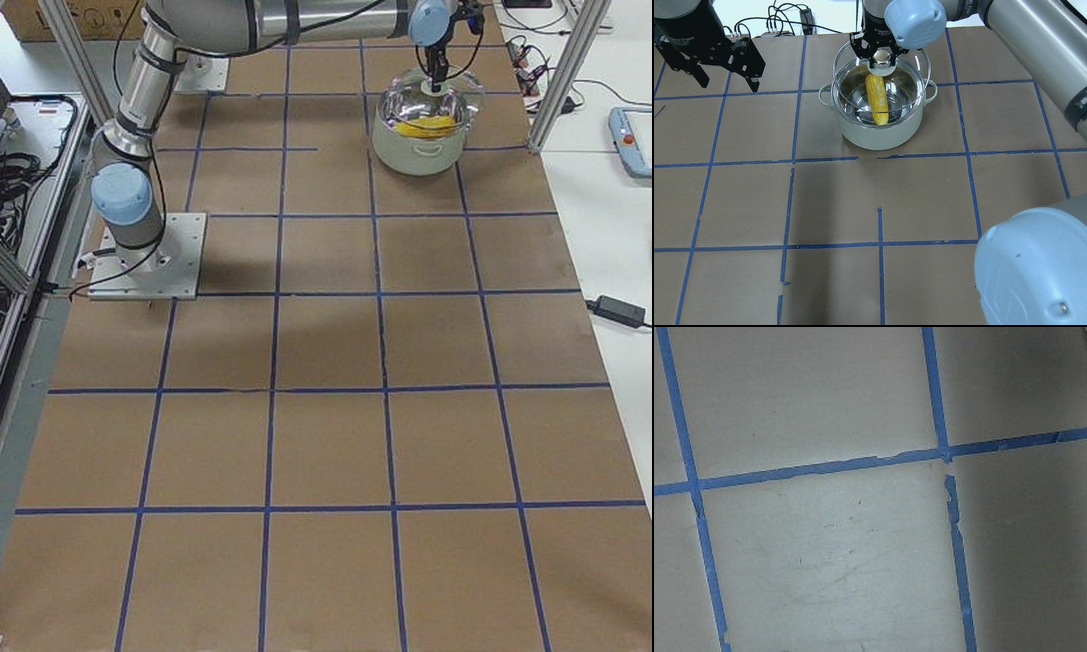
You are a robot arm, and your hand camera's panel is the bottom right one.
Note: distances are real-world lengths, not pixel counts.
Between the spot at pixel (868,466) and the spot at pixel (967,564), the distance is 5.0 in.
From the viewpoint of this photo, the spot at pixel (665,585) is 21.3 in away.
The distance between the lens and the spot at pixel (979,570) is 19.8 in.
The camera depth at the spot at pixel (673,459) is 20.3 in.
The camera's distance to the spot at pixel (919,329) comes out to 18.3 in.
